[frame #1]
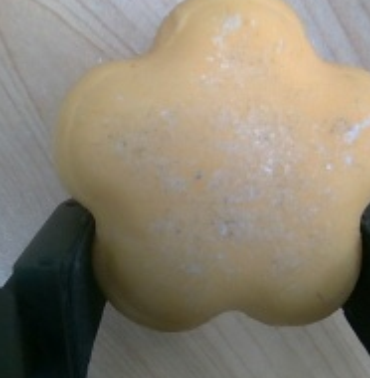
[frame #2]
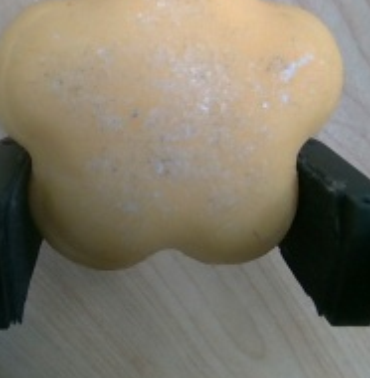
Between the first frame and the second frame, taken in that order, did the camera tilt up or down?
Down.
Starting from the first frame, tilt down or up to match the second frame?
Down.
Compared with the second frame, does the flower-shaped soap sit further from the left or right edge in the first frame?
Left.
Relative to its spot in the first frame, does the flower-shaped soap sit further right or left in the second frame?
Left.
